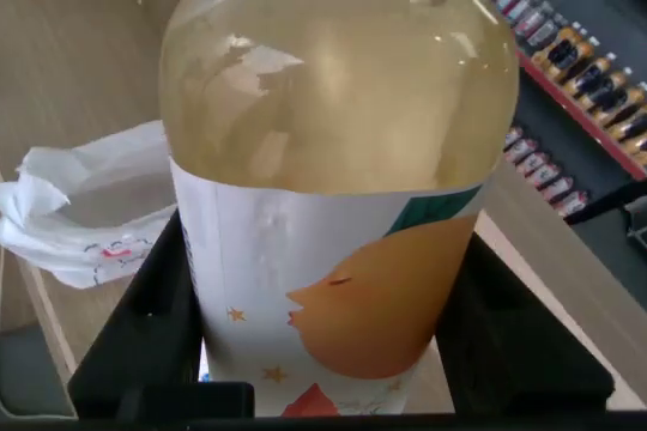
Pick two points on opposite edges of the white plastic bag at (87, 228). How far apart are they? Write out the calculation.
Real size ~ 13.6 cm
Edge pixels: (70, 149), (100, 283)
Size in the image = sqrt((100 - 70)**2 + (283 - 149)**2) = 137 px
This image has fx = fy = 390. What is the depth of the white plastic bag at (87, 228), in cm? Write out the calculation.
Depth = focal length * real size / size in the image = 390 * 13.6 / 137 = 38.7 cm
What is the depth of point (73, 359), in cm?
34.9
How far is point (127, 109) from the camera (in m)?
0.54
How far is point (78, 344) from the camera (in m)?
0.36
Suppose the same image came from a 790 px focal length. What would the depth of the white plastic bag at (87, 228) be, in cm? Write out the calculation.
Depth = focal length * real size / size in the image = 790 * 13.6 / 137 = 78.4 cm
